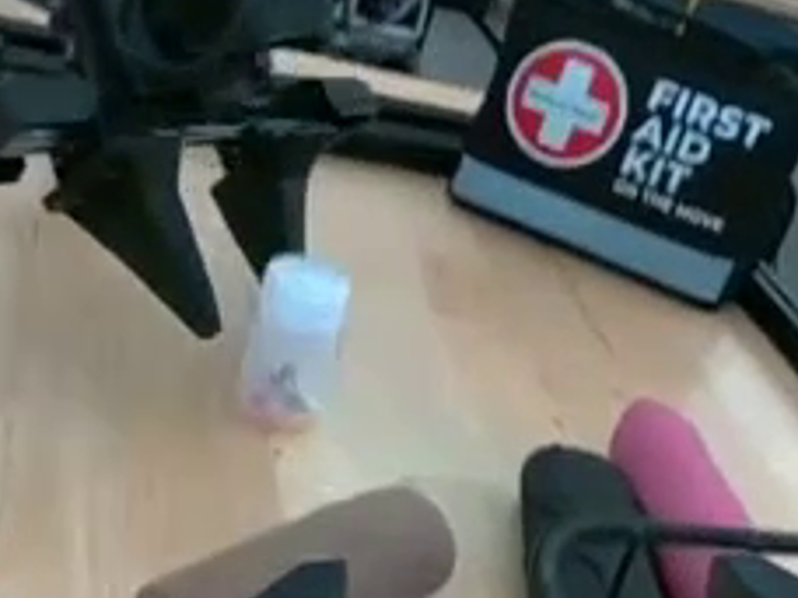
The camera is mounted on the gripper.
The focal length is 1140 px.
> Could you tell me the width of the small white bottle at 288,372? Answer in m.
0.034 m
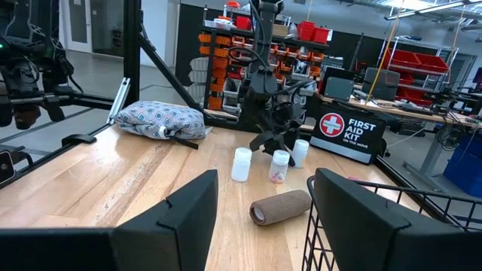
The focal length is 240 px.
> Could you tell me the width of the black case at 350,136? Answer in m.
0.170 m
